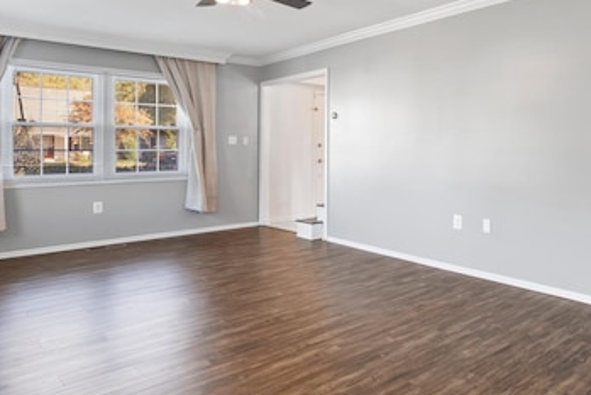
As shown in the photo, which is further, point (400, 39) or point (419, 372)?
point (400, 39)

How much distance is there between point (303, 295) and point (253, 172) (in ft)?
11.5

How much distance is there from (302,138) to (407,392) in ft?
17.3

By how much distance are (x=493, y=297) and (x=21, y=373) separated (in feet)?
9.98

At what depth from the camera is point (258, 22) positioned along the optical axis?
477 centimetres

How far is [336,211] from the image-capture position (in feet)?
18.3

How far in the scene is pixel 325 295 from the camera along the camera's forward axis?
3.70 metres

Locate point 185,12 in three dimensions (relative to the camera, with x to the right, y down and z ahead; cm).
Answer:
(-102, -180, 446)

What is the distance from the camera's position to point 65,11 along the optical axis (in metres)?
4.65

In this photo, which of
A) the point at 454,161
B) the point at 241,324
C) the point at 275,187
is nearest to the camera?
the point at 241,324

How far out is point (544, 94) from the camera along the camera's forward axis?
3274mm

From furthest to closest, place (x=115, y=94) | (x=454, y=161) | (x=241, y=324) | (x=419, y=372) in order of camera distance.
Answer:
(x=115, y=94)
(x=454, y=161)
(x=241, y=324)
(x=419, y=372)

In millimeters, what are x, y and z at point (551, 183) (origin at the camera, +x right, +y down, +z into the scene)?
(2057, -102, 3300)

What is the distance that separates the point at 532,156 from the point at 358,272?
6.29 ft

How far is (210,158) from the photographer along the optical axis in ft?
21.1

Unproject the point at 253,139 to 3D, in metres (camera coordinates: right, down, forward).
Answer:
(-0.58, -0.89, 6.95)

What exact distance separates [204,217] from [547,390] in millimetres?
5174

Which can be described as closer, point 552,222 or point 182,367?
point 182,367

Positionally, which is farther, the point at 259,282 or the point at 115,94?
the point at 115,94

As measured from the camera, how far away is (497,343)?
266 cm

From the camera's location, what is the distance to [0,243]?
546 centimetres

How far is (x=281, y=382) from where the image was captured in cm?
244

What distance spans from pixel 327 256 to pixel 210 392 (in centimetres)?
268
